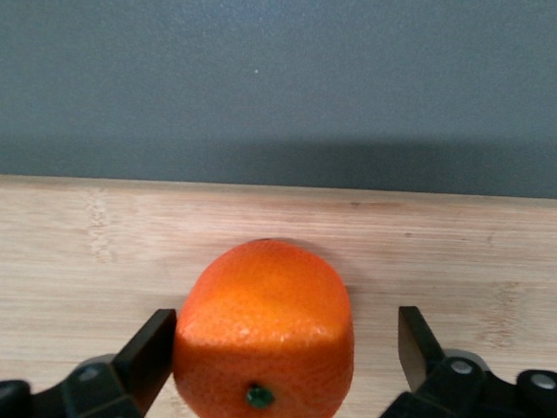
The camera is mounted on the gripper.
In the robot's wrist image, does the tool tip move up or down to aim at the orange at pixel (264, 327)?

up

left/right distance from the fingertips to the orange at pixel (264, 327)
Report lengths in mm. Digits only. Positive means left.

+6

